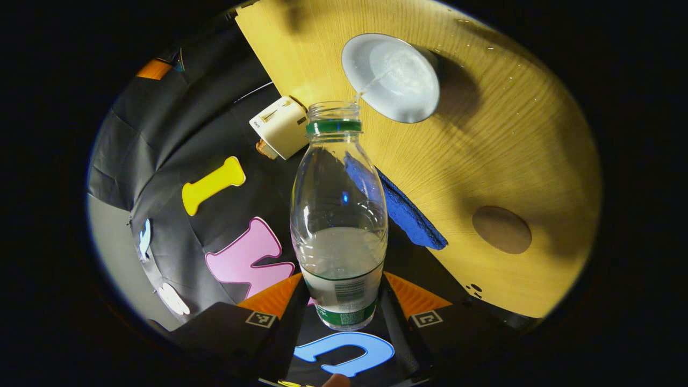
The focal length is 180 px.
farther item, the table at (484, 161) vs the toaster at (280, 126) = The toaster
point (359, 210) camera distance = 89 millimeters
the bottle at (338, 226) distance from viewpoint = 86 millimeters
camera depth of point (410, 161) = 226 millimeters
camera-to-point (271, 192) distance = 511 millimeters
nearer to lens (point (308, 225) / point (294, 171)) = Point (308, 225)
